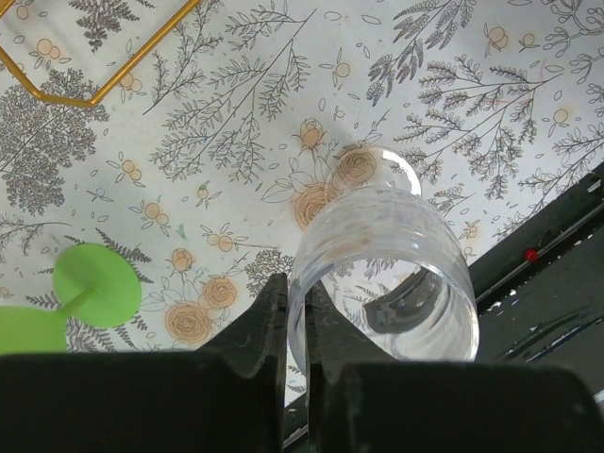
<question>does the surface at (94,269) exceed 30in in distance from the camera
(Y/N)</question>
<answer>N</answer>
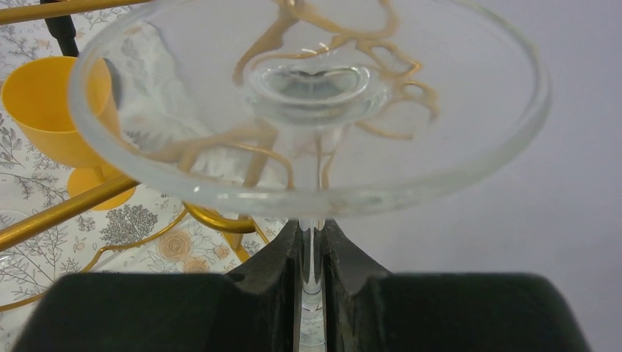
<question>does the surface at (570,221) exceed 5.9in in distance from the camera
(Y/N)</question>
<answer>Y</answer>
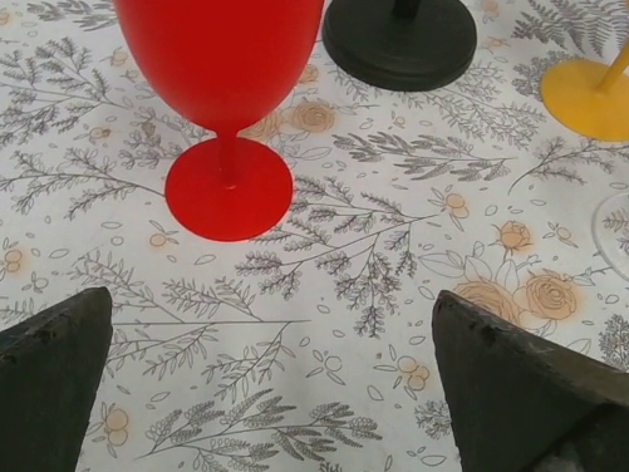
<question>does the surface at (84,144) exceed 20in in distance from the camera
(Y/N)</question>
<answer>N</answer>
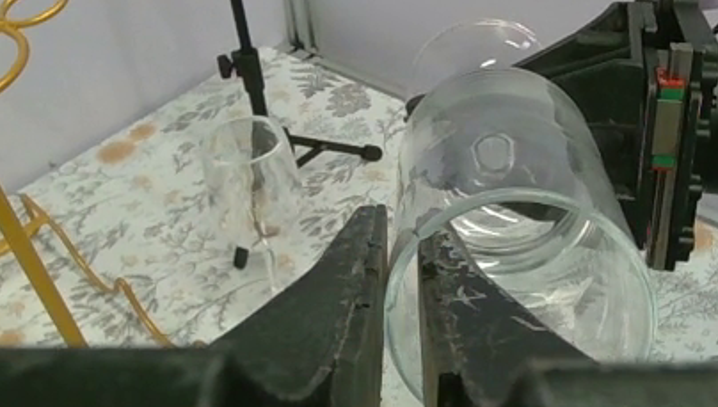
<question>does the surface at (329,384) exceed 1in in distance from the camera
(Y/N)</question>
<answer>Y</answer>
